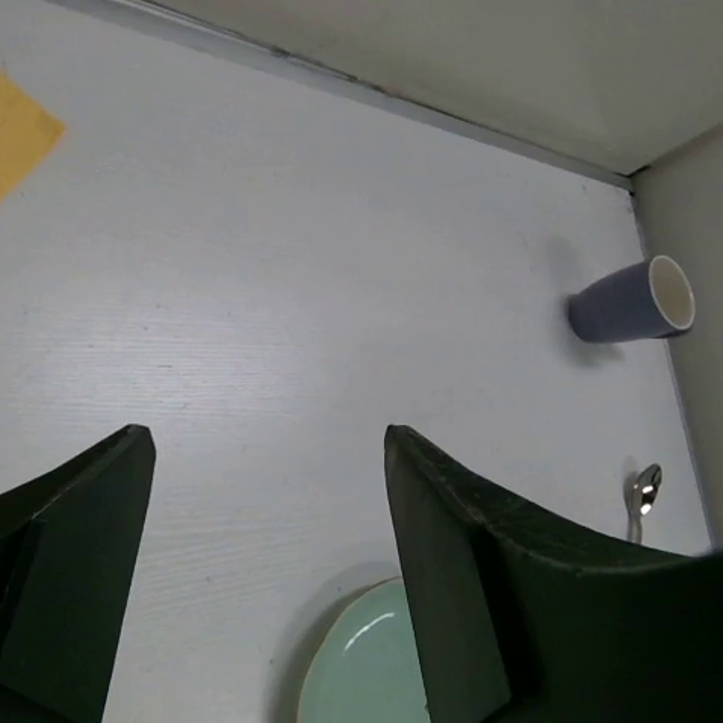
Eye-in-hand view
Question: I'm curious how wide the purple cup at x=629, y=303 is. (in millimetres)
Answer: About 76 mm

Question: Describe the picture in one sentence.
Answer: A dark two-fingered gripper hovers over a white surface with a pale green plate, a bluish-purple cup, a metal spoon and part of something yellow-orange at the left edge.

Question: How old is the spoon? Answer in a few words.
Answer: Can't tell from the photo.

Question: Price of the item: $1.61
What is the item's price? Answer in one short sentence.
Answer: The item's price is $1.61.

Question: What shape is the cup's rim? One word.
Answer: Round

